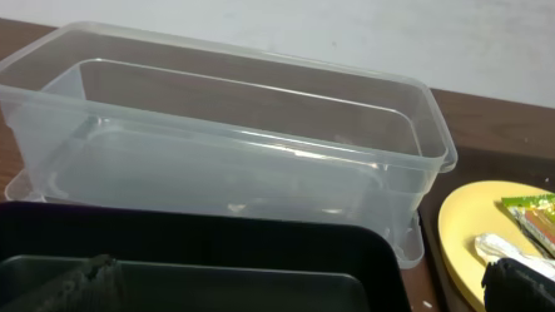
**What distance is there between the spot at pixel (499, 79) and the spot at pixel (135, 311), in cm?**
about 55.7 cm

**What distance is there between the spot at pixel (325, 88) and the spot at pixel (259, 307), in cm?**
about 19.4 cm

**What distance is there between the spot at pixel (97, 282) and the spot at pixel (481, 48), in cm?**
about 59.2 cm

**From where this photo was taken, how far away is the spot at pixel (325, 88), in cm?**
about 36.4 cm

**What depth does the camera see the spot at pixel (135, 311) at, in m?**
about 0.255 m

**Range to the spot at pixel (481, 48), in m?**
about 0.547 m

